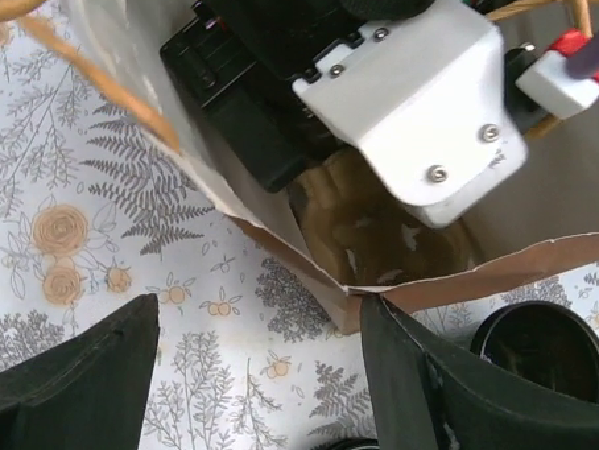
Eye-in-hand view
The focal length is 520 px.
What depth would a depth sensor at the camera report for the spot at pixel column 389, row 272? Answer: 400 mm or so.
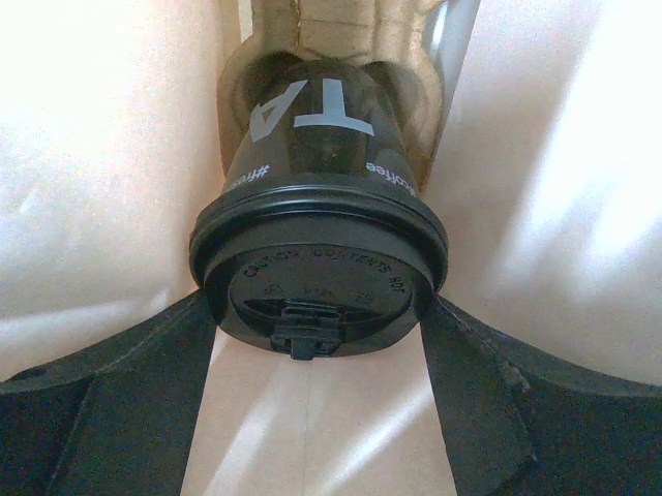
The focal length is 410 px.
What depth would a depth sensor at the camera report for the spot at pixel column 347, row 274? Answer: 118 mm or so.
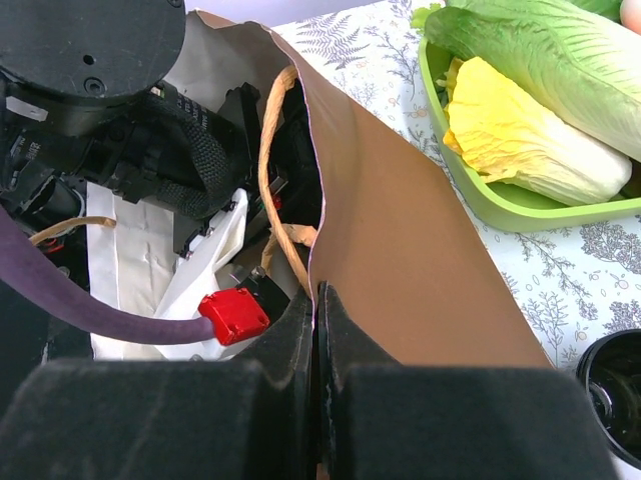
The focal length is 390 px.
What depth would a depth sensor at the camera report for the spot at pixel column 104, row 99? Answer: 99 mm or so.
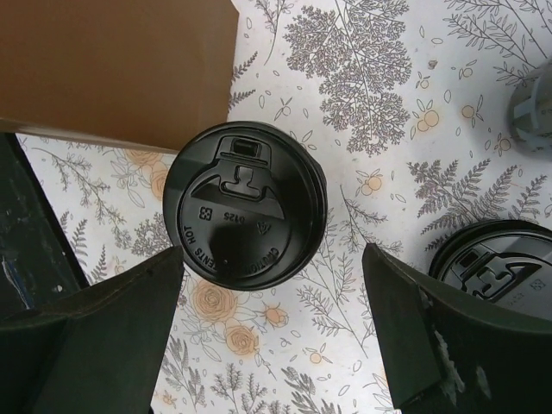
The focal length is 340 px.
What depth would a depth sensor at the camera report for the spot at pixel column 508, row 16? Answer: 223 mm or so.
